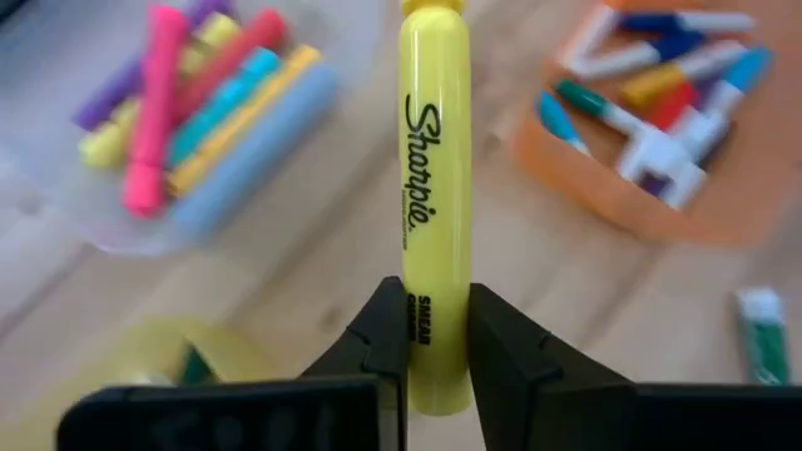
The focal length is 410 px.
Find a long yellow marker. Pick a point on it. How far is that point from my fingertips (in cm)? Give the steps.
Where the fingertips would meet: pixel (442, 300), depth ~ 11.0 cm
Long yellow marker: pixel (432, 39), depth ~ 11.2 cm
Forward = object depth - fingertip depth = 11.2 - 11.0 = 0.2 cm
Right of the fingertips ~ -0.2 cm
Down from the fingertips ~ -7.1 cm
Straight-line distance = sqrt(forward**2 + right**2 + down**2) = sqrt(0.2**2 + (-0.2)**2 + (-7.1)**2) = 7.1 cm
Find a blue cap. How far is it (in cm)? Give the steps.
Position in the image: (674, 44)
Edge pixels: (657, 51), (702, 34)
Span in the image = sqrt((702 - 657)**2 + (51 - 34)**2) = 48 px
Real span ~ 3.5 cm
Distance = focal length * real span / span in the image = 410 * 3.5 / 48 = 29.9 cm
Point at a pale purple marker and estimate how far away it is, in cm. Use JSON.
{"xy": [123, 85], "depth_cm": 26.8}
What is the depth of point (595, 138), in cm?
27.7
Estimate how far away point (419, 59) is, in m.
0.113
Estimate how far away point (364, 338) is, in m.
0.072
